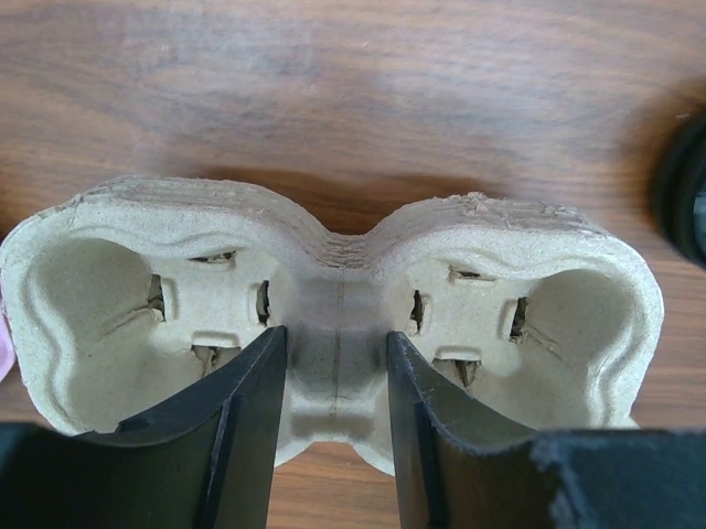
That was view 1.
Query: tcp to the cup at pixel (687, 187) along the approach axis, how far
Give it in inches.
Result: 2.5 in
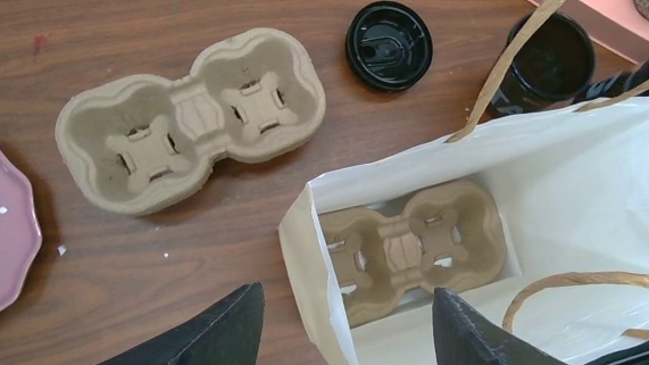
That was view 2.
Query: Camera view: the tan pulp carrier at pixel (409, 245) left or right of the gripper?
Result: right
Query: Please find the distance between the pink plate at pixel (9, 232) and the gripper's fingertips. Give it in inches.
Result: 14.7 in
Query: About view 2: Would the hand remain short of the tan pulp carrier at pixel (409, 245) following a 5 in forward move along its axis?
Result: yes
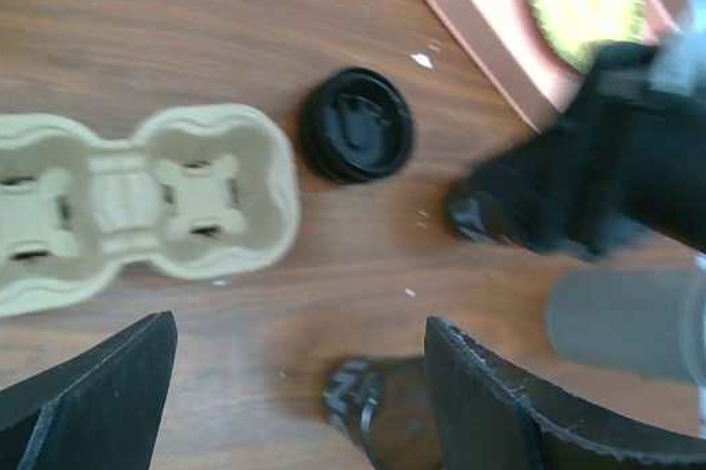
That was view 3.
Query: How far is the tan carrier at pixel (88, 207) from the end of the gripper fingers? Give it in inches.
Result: 8.0 in
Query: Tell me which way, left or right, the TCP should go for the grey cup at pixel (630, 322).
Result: right
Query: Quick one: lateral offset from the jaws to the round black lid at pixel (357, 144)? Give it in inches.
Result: right: 1.3 in
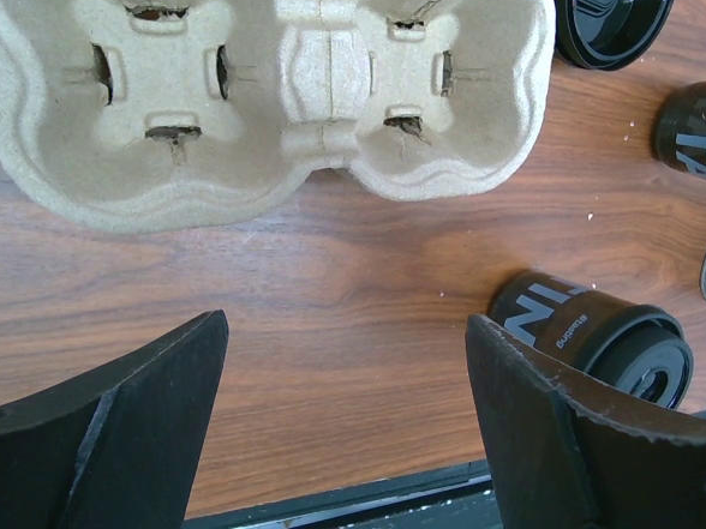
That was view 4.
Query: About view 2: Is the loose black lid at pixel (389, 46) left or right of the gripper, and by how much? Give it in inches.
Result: right: 1.2 in
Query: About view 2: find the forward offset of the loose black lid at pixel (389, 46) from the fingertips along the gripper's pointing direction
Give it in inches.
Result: 14.3 in
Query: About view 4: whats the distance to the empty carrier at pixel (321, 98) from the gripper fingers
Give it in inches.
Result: 3.2 in
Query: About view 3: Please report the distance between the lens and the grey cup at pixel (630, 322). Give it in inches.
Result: 18.6 in
